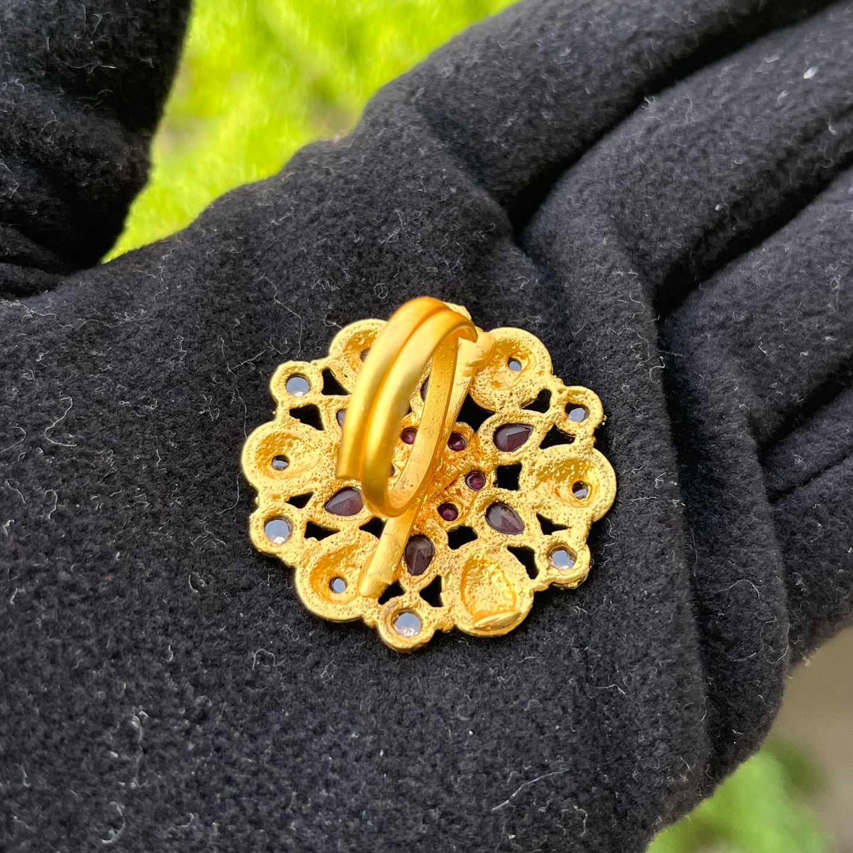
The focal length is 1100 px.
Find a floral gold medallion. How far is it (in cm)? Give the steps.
Pixel: (429, 476)
Opposite edges: (247, 479), (613, 473)
Apparent span = sqrt((613 - 247)**2 + (479 - 473)**2) = 366 px
True span ~ 3.8 cm
Distance = focal length * true span / apparent span = 1100 * 3.8 / 366 = 11.4 cm
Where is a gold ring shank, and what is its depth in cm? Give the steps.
Pixel: (392, 402)
Opposite edges: (370, 507), (435, 299)
Apparent span = sqrt((435 - 370)**2 + (507 - 299)**2) = 218 px
True span ~ 2.0 cm
Distance = focal length * true span / apparent span = 1100 * 2.0 / 218 = 10.1 cm
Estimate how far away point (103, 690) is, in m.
0.105
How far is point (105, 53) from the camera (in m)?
0.122
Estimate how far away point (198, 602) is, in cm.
11.0
